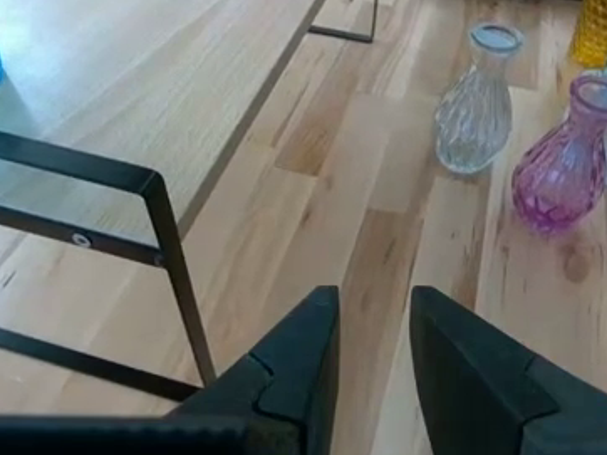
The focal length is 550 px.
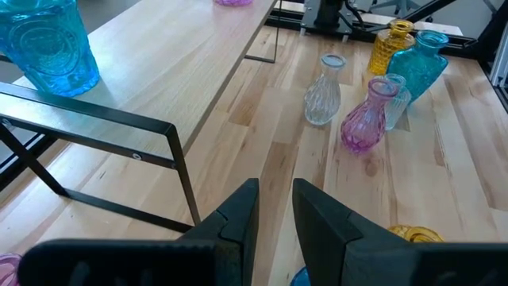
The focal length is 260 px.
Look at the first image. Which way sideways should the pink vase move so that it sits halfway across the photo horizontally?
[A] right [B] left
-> B
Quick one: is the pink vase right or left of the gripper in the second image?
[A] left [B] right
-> B
